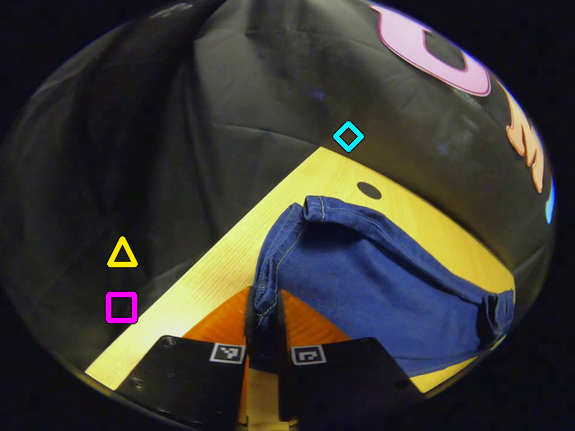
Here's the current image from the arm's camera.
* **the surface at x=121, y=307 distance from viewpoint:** 35.7 cm
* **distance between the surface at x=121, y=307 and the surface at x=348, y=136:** 84.3 cm
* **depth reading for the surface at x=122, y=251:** 37.6 cm
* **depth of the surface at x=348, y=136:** 39.2 cm
